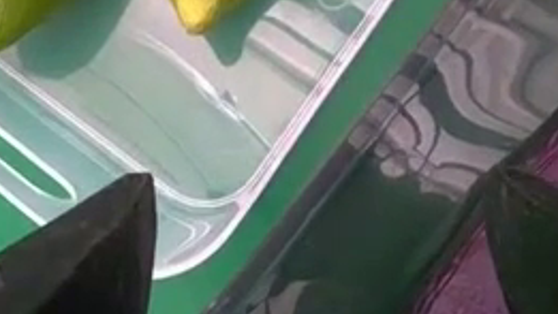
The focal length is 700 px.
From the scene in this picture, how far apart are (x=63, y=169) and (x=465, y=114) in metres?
0.137

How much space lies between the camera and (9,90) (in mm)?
244

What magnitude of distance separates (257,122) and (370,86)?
4.0 centimetres

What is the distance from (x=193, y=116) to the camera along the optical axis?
0.786 ft

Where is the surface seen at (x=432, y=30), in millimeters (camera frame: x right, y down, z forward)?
(51, -42, 230)

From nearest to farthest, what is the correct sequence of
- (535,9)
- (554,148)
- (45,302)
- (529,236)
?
(45,302) → (529,236) → (554,148) → (535,9)

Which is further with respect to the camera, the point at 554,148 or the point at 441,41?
the point at 441,41

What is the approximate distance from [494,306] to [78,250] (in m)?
0.133

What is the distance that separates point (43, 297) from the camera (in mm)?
68

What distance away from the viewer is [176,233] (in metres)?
0.235

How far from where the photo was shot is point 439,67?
0.230 m

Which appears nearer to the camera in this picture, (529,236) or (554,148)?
(529,236)

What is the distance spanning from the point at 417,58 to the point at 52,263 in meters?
0.177

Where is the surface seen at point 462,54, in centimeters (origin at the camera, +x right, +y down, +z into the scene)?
(6.0, -3.4, 22.9)

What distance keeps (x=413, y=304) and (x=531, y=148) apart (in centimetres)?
5.7

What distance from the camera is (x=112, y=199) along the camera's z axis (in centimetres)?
9.5

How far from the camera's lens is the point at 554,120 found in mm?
210

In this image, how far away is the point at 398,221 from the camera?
230 millimetres

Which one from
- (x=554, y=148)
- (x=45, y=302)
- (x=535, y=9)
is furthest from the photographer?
(x=535, y=9)

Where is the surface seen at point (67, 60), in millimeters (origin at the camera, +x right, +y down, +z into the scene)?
(-76, -35, 243)

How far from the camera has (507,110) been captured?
0.744 ft

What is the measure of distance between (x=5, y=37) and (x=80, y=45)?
1.49 inches

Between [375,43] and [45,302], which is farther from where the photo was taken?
[375,43]
